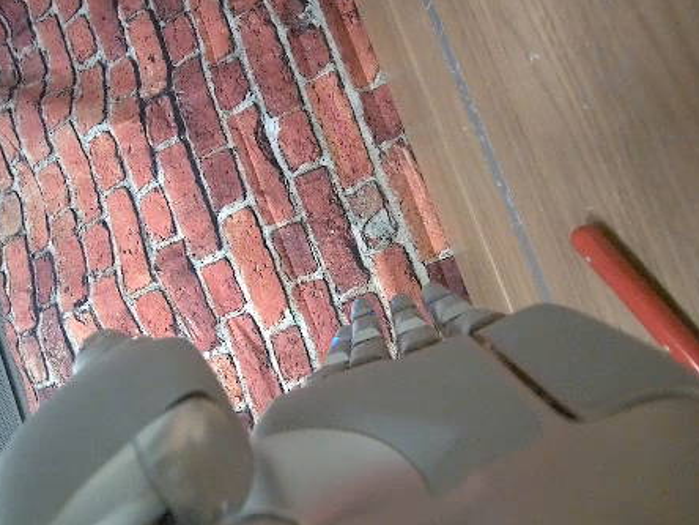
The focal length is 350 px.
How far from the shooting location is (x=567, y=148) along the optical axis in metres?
0.218

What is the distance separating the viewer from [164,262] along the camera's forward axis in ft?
1.885

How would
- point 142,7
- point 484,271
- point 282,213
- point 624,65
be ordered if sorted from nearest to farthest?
point 624,65 < point 484,271 < point 282,213 < point 142,7

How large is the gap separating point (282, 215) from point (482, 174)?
0.325 m

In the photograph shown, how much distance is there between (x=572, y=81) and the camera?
19.5 centimetres

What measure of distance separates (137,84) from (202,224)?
300mm

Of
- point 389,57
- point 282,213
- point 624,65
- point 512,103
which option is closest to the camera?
point 624,65

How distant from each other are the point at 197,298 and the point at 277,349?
162mm

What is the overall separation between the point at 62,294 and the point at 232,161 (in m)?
0.401

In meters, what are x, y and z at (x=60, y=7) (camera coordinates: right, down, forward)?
(-0.631, -0.511, 0.712)

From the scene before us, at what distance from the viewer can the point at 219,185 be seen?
1.877 feet

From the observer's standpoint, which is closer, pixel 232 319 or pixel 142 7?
pixel 232 319

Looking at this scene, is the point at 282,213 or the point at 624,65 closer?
the point at 624,65

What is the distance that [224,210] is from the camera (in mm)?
570

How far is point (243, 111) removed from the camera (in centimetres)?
58.4

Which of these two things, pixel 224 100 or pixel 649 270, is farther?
pixel 224 100

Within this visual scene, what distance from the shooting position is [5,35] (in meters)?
0.721

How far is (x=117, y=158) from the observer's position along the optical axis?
1.976ft

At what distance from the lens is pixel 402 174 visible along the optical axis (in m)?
0.585

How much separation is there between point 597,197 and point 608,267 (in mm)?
35

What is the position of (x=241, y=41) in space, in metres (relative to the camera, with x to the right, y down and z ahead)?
(-0.191, -0.351, 0.604)

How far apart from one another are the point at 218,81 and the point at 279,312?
38.1cm

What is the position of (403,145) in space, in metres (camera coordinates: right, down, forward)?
(0.083, -0.172, 0.589)
